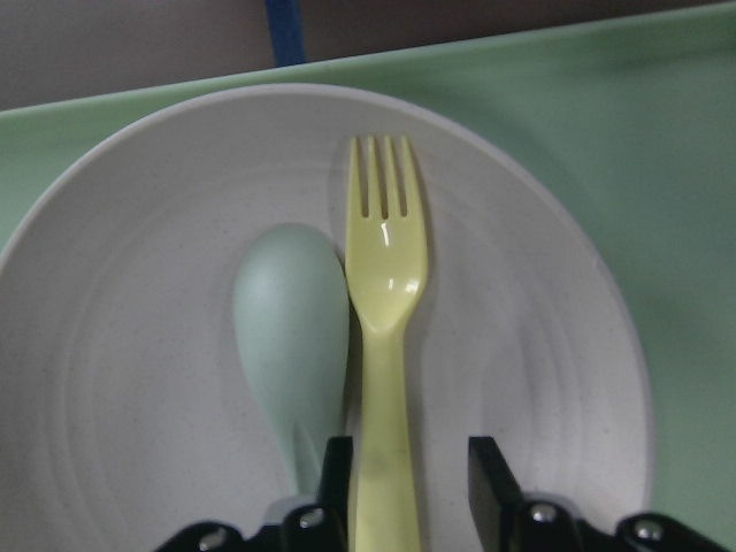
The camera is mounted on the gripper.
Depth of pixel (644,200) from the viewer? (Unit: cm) 17.0cm
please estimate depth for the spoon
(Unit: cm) 15.9cm
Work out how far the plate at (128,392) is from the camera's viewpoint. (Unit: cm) 17.7cm
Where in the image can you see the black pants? No black pants in view
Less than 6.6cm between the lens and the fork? No
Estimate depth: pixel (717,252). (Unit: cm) 16.8cm
